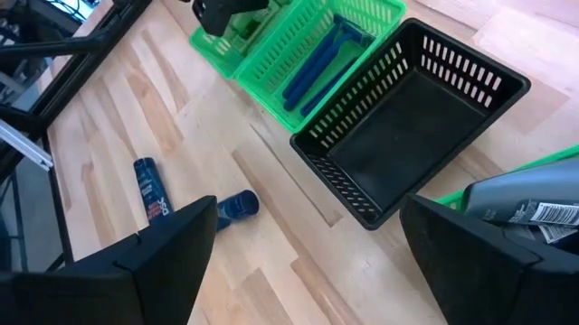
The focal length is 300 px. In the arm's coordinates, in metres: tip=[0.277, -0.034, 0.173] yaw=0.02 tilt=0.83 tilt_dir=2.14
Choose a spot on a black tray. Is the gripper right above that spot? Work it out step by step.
Black tray: pixel (425, 117)
Spot straight below the gripper: (402, 239)
Gap right in the picture ≈ 0.034 m
Gap up in the picture ≈ 0.110 m
Picture right, in the arm's axes = (cos(yaw), sin(yaw)) = (cos(0.02), sin(0.02)) = (1.000, 0.020)
Picture up, in the arm's axes = (-sin(yaw), cos(yaw)) = (-0.020, 1.000)
Move = gap right × picture right + gap up × picture up = 0.034 × (1.000, 0.020) + 0.110 × (-0.020, 1.000) = (0.032, 0.111) m
New position = tip + move = (0.277, -0.034) + (0.032, 0.111) = (0.309, 0.077) m
Distance to move = √(0.032² + 0.111²) = 0.116 m
Lined up (within 0.02 m)? 0.116 ≥ 0.02, so no
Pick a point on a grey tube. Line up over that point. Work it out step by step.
Grey tube: pixel (530, 200)
Spot straight below the gripper: (402, 239)
Gap right in the picture ≈ 0.082 m
Gap up in the picture ≈ 0.014 m
Picture right, in the arm's axes = (cos(yaw), sin(yaw)) = (cos(0.02), sin(0.02)) = (1.000, 0.020)
Picture up, in the arm's axes = (-sin(yaw), cos(yaw)) = (-0.020, 1.000)
Move = gap right × picture right + gap up × picture up = 0.082 × (1.000, 0.020) + 0.014 × (-0.020, 1.000) = (0.082, 0.016) m
New position = tip + move = (0.277, -0.034) + (0.082, 0.016) = (0.359, -0.018) m
Distance to move = √(0.082² + 0.016²) = 0.084 m
Lined up to begin with (within 0.02 m)? 0.084 ≥ 0.02, so no
